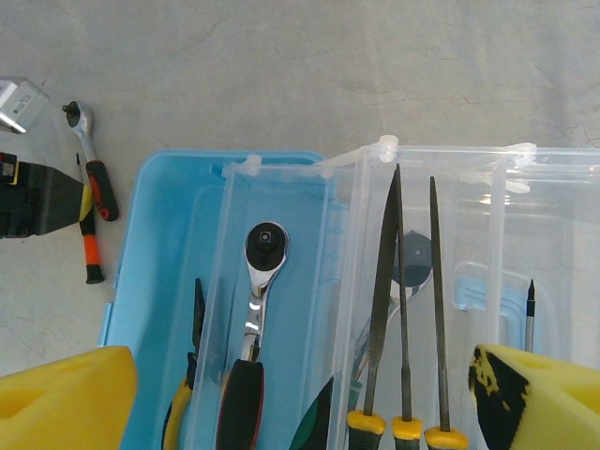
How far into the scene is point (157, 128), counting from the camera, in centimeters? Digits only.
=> 37.4
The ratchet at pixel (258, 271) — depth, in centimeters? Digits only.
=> 21.5
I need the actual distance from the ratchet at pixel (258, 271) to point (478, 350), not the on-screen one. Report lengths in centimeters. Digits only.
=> 14.3
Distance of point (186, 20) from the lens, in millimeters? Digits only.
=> 389
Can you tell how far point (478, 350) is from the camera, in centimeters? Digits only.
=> 8.9
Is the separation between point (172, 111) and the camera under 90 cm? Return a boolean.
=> True
